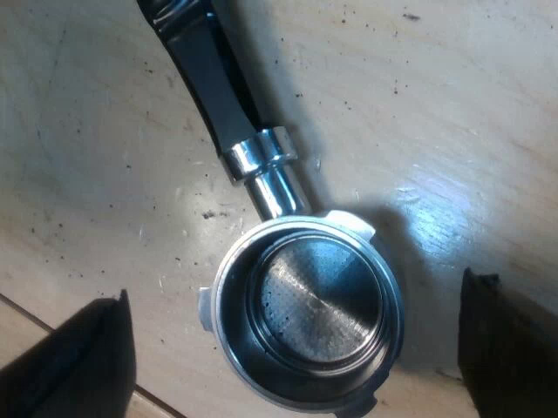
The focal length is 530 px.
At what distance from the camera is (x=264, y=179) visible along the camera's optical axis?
0.180 metres

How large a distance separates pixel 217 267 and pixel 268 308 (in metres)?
0.041

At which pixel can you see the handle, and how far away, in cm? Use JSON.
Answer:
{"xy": [209, 78], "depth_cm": 18.0}

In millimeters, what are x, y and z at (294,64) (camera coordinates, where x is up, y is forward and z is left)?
(56, 196, -3)

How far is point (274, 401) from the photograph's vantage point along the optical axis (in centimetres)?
15.9

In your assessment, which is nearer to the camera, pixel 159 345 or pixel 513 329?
pixel 513 329

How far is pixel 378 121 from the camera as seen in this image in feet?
0.608

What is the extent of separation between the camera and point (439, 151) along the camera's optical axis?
17.8 cm

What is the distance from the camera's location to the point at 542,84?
6.54 inches

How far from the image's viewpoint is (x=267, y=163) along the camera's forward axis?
17.8 cm

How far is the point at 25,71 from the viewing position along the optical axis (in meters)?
0.244

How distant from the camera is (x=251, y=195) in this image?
0.186 m

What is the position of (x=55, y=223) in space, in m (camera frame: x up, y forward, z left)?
(-0.002, 0.240, 0.103)

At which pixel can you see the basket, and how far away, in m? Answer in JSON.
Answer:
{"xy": [305, 305], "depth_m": 0.173}

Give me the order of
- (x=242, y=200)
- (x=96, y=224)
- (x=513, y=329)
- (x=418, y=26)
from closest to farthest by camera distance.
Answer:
(x=513, y=329) → (x=418, y=26) → (x=242, y=200) → (x=96, y=224)

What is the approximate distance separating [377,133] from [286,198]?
1.54 inches

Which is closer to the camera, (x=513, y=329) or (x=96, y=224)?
(x=513, y=329)

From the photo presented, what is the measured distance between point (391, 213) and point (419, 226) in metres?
0.011

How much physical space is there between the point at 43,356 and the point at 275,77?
0.463ft
